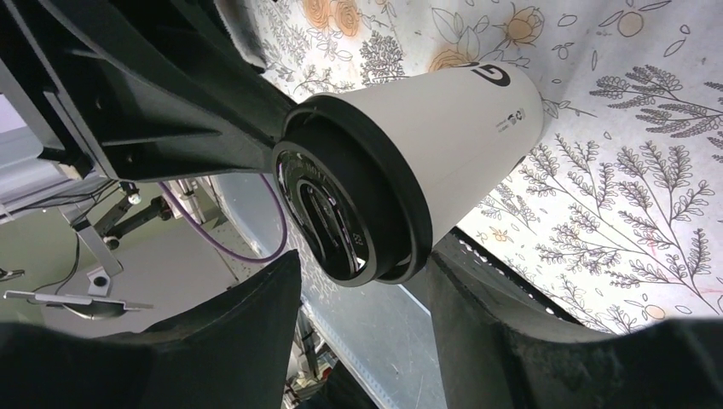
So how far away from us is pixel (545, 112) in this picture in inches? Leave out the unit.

7.7

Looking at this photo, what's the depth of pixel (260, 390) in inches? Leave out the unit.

3.6

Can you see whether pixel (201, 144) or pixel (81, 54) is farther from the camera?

pixel (201, 144)

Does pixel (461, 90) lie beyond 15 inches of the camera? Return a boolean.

False

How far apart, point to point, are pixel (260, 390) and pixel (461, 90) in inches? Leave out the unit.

5.6

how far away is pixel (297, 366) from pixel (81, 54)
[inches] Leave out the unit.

39.7

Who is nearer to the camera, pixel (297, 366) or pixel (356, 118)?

pixel (356, 118)

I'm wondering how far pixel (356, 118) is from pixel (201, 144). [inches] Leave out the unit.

3.2

